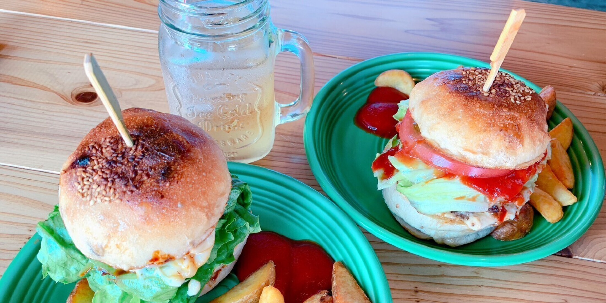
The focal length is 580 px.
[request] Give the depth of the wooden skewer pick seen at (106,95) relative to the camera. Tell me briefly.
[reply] It's 30.6 cm away.
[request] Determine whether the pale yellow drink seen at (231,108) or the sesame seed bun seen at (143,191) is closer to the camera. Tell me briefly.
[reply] The sesame seed bun, by the look of it.
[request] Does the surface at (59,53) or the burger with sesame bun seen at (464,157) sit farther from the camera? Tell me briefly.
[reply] Looks like the surface at (59,53).
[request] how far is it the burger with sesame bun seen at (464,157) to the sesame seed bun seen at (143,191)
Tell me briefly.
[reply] ~20.6 cm
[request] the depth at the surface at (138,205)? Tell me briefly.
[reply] Looks like 32.0 cm.
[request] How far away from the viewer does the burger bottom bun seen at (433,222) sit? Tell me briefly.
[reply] 40.3 cm.
